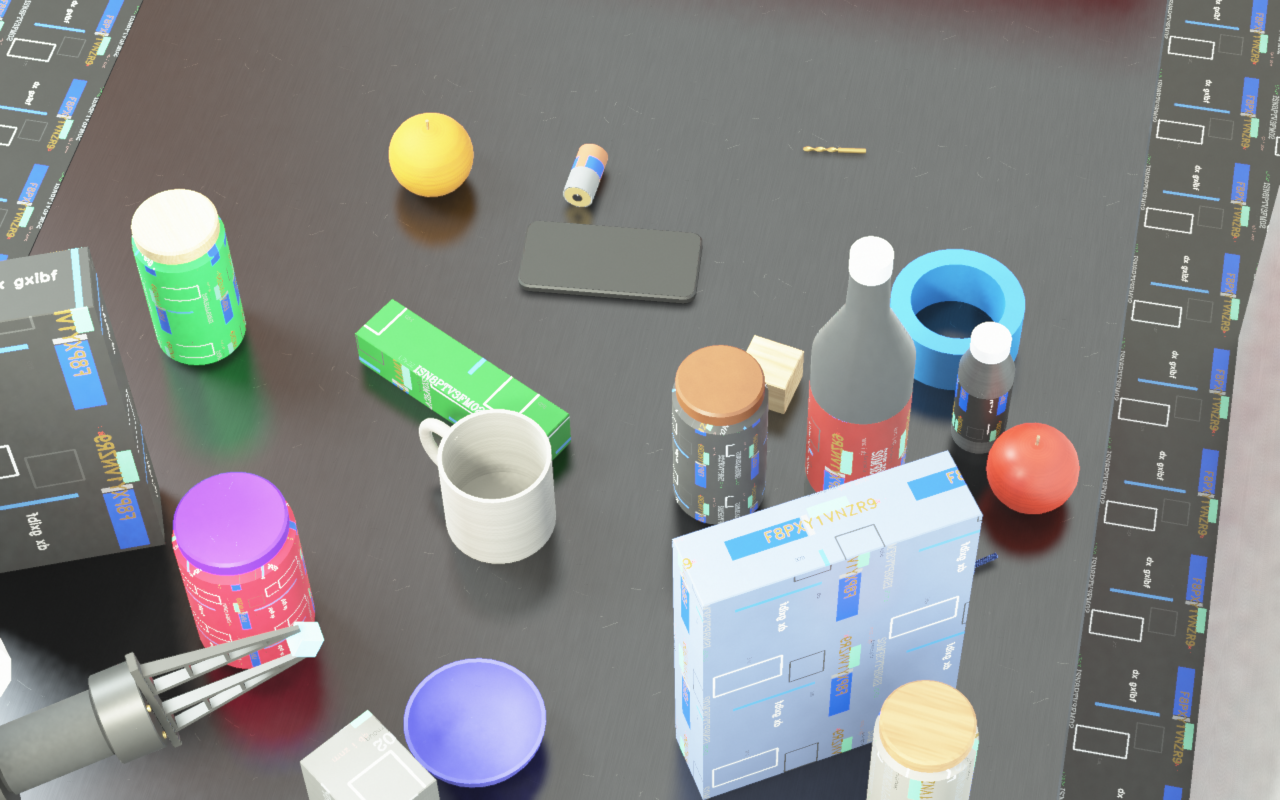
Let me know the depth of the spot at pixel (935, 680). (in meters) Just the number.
1.92
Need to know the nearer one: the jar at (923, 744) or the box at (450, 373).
jar
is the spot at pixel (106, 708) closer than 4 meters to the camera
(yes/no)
Yes
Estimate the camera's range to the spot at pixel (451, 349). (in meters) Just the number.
2.13
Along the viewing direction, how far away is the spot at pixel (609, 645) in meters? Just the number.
2.02
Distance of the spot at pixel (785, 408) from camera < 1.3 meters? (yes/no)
No
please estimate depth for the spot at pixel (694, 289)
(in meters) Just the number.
2.21
